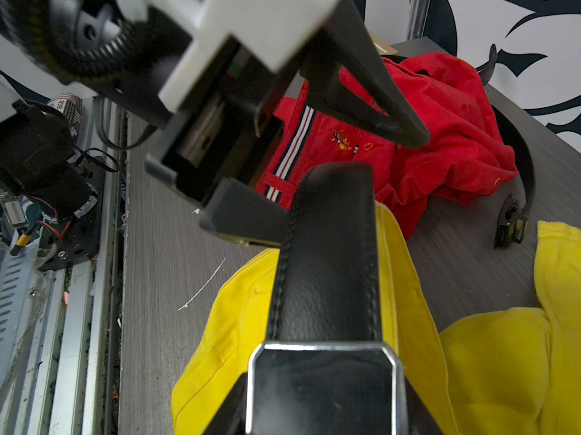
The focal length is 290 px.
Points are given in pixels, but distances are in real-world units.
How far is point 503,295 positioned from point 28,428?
50.2 cm

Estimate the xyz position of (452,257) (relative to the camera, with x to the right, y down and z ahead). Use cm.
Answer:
(20.9, 4.8, 35.2)

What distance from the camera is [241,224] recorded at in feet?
0.403

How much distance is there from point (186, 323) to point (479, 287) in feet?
1.140

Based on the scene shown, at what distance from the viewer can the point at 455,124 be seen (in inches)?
12.02

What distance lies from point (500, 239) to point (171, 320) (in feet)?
1.374

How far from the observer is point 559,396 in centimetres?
21.7

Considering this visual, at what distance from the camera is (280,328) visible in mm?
78

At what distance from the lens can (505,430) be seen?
0.209 m

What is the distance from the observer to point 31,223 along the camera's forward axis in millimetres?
438

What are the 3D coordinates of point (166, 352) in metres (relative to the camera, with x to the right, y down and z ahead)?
(-0.133, 0.138, 0.339)

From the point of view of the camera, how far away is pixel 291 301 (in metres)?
0.081

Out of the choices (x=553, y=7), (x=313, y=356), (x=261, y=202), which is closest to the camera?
(x=313, y=356)

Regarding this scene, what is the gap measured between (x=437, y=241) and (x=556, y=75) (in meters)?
0.376

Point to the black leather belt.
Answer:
[328, 271]

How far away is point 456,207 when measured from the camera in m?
0.398

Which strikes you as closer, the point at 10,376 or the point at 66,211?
the point at 10,376

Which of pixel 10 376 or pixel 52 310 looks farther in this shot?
pixel 52 310
